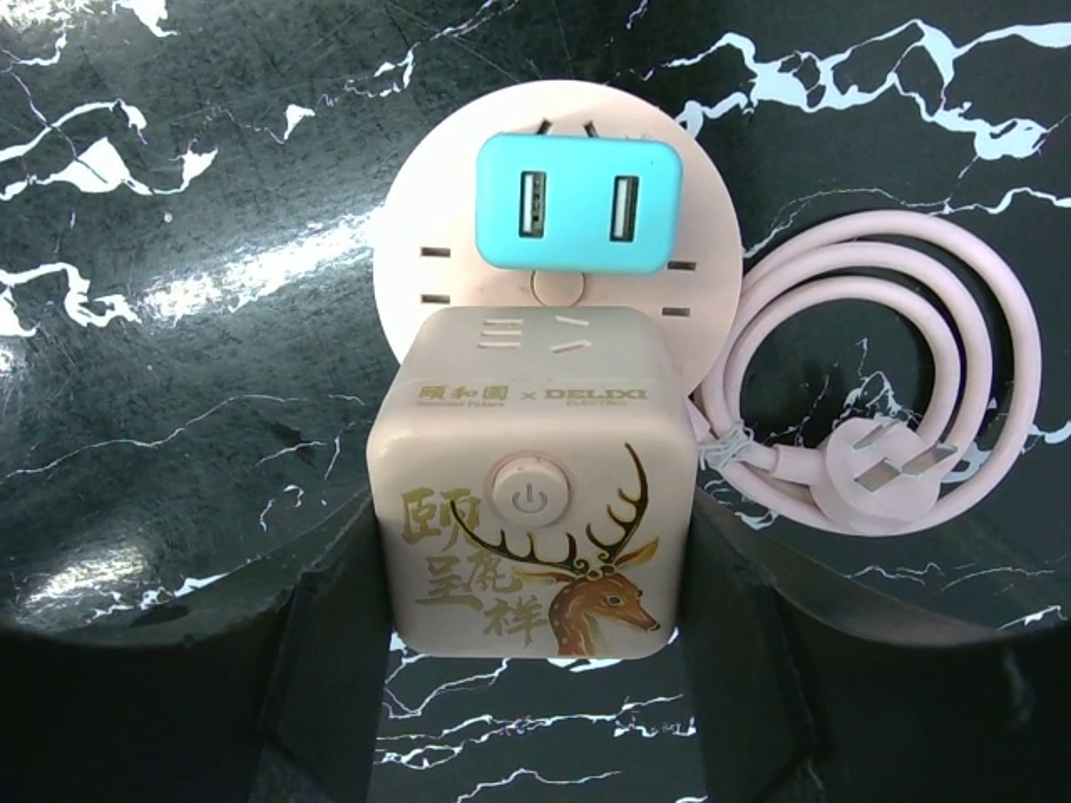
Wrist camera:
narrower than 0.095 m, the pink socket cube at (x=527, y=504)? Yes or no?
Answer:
Yes.
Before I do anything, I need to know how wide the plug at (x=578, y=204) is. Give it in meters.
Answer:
0.025 m.
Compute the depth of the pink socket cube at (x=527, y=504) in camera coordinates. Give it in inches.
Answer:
4.3 in.
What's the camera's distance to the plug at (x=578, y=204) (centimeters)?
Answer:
12.7 cm.
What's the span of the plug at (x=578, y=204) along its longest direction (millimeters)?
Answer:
40 mm.
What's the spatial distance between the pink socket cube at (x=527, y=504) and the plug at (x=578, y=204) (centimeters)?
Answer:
5.9 cm.
